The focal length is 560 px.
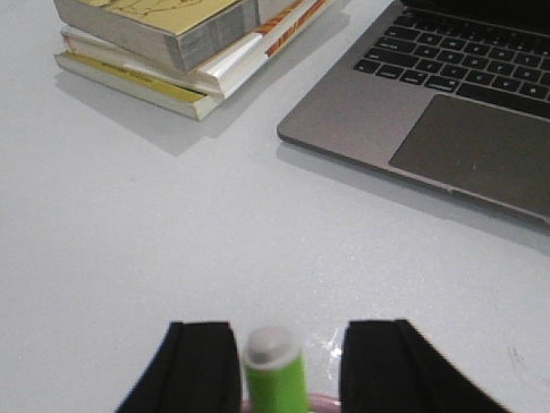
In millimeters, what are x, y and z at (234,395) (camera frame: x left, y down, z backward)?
(7, 34, -100)

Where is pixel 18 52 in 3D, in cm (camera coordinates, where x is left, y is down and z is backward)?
(22.9, -13.7, -50.6)

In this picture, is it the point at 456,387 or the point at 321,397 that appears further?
the point at 321,397

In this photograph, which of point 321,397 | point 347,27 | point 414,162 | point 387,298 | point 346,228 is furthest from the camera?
point 347,27

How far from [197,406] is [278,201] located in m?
0.270

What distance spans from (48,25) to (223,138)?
0.840 feet

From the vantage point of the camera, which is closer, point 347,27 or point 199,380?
point 199,380

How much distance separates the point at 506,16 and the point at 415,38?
0.079 metres

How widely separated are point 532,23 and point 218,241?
32.1 cm

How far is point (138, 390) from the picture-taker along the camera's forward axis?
0.091m

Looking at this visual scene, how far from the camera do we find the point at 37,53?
0.502 metres

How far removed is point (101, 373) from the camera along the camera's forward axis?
0.281 meters

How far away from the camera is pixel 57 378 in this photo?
28.1 cm

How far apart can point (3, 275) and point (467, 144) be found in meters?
0.297

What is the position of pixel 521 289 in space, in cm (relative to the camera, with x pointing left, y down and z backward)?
(-13.0, 4.4, -29.6)

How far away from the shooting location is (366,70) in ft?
1.413

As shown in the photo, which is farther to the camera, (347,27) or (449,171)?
(347,27)

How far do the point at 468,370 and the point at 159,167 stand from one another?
0.234 m

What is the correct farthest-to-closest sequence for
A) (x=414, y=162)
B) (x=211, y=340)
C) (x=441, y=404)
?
(x=414, y=162) → (x=211, y=340) → (x=441, y=404)

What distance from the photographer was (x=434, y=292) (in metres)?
0.299

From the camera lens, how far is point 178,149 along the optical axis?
15.67 inches

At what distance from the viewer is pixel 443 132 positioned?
375 millimetres

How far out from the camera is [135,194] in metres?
0.369
